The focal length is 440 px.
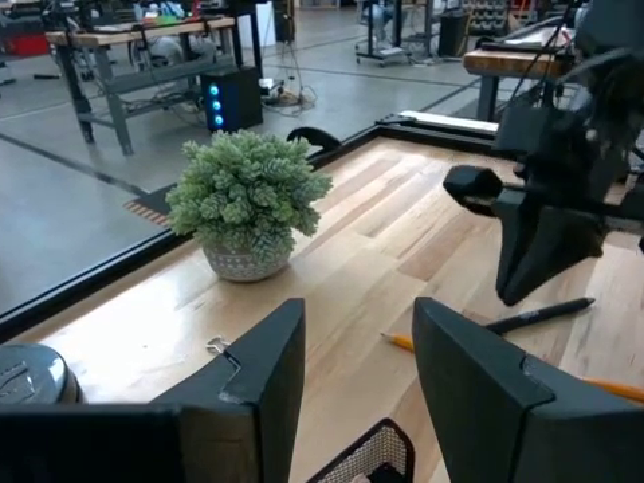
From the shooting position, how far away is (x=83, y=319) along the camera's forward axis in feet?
1.337

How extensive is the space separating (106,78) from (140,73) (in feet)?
0.849

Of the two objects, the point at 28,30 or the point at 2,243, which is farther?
the point at 28,30

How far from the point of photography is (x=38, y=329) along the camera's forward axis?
39.9cm

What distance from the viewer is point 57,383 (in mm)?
304

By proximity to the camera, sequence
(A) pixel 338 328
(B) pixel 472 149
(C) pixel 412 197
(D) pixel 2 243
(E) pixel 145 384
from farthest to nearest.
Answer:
(D) pixel 2 243 > (B) pixel 472 149 > (C) pixel 412 197 > (A) pixel 338 328 > (E) pixel 145 384

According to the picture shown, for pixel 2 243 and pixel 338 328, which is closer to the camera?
pixel 338 328

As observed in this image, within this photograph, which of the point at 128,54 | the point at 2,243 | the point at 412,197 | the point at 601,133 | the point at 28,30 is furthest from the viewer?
the point at 28,30

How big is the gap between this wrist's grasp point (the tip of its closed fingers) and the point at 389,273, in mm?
350

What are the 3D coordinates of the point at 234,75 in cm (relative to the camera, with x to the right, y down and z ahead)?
(-71.8, -135.6, 356.8)

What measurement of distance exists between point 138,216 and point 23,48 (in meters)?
4.100

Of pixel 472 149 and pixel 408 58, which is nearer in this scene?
pixel 472 149

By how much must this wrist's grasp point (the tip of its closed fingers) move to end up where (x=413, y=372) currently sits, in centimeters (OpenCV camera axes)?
(6.0, 8.2, 22.8)

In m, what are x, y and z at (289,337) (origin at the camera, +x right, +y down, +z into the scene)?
(-0.006, 0.018, 0.082)

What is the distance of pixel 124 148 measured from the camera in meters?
3.394

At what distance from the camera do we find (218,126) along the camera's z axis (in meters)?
3.748

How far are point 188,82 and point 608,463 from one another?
453.4 centimetres

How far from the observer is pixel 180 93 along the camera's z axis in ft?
12.958

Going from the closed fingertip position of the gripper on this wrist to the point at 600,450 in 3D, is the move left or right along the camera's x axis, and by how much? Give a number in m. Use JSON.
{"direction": "right", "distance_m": 0.017}

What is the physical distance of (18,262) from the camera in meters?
2.163

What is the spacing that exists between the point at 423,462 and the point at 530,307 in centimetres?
19.5

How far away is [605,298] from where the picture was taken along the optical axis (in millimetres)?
402

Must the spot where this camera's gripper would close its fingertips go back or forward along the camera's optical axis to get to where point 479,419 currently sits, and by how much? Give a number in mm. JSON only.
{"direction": "back", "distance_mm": 40}

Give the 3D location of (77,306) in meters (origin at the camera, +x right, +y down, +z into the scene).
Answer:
(-0.240, 0.064, 0.426)

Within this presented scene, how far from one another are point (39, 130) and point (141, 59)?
1.294 m

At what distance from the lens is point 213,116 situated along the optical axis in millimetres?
3705

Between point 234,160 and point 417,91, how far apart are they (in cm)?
440.7
